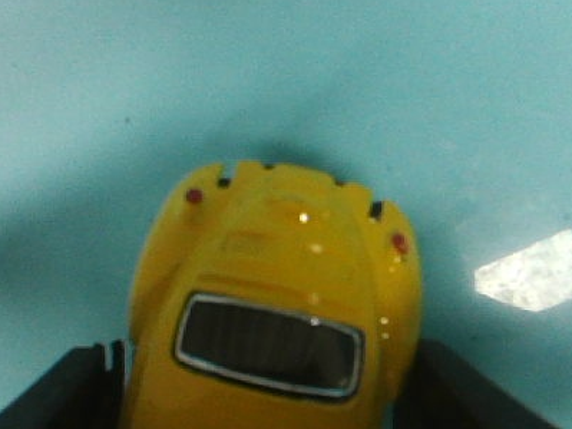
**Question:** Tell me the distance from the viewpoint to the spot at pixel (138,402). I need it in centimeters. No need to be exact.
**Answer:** 10 centimeters

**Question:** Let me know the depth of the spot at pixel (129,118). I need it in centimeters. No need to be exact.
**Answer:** 15 centimeters

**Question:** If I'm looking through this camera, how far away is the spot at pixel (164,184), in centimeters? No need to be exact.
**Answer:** 15 centimeters

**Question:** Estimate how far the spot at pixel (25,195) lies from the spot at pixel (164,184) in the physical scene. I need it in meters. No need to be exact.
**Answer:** 0.03 meters

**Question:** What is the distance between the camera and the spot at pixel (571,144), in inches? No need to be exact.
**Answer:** 6 inches

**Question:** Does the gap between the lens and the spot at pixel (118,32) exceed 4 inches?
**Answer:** yep

